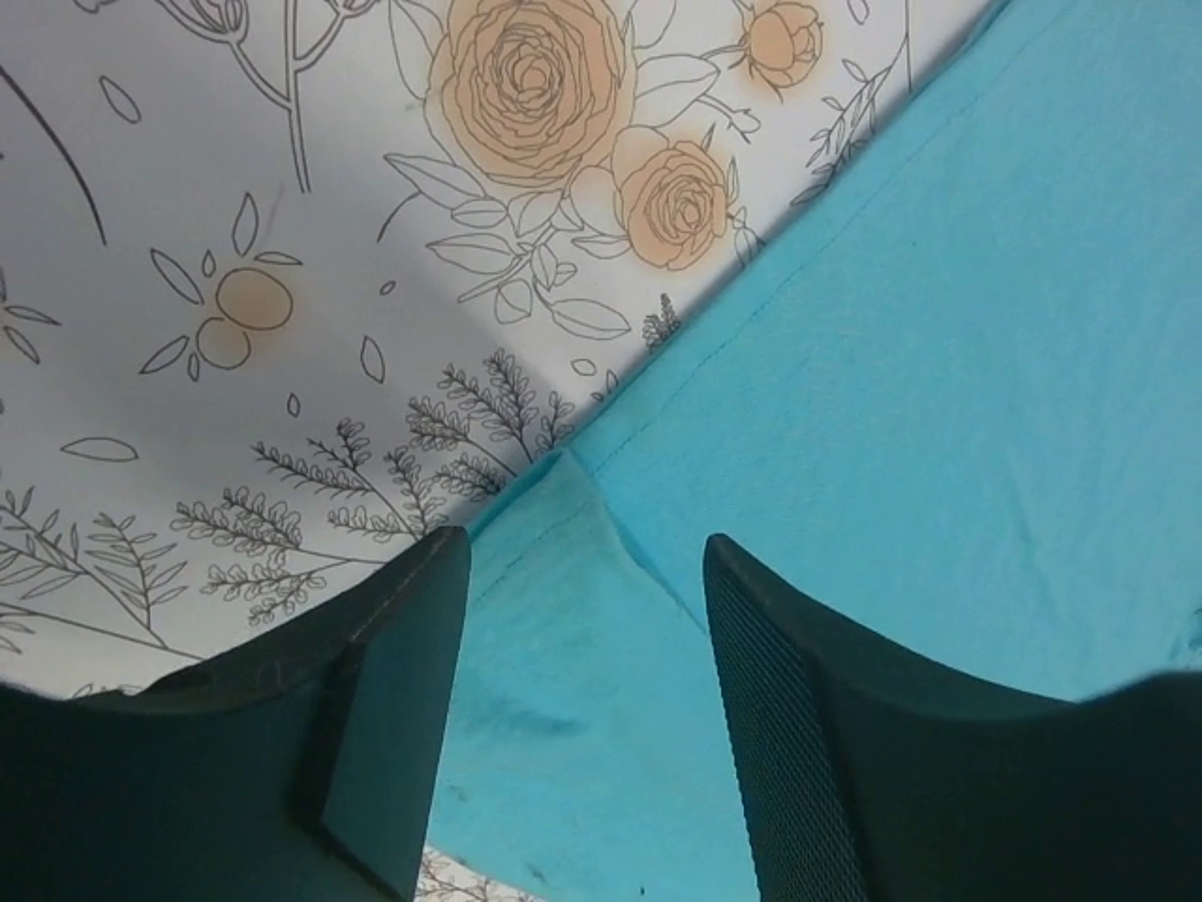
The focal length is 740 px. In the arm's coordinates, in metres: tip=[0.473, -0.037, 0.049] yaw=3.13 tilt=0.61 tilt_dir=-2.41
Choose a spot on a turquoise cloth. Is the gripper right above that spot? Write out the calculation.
Turquoise cloth: at (932, 408)
Spot straight below the gripper: (521, 481)
Gap right in the picture ≈ 0.134 m
Gap up in the picture ≈ -0.005 m, ignoring height (the point only appears above the landing spot because of the viewpoint)
Picture right, in the arm's axes = (cos(yaw), sin(yaw)) = (cos(3.13), sin(3.13)) = (-1.000, 0.012)
Picture up, in the arm's axes = (-sin(yaw), cos(yaw)) = (-0.012, -1.000)
Move = gap right × picture right + gap up × picture up = 0.134 × (-1.000, 0.012) + (-0.005) × (-0.012, -1.000) = (-0.134, 0.007) m
Goal = tip + move = (0.473, -0.037) + (-0.134, 0.007) = (0.339, -0.030) m
Distance to move = √((-0.134)² + 0.007²) = 0.134 m
Lined up (within 0.02 m)? 0.134 ≥ 0.02, so no
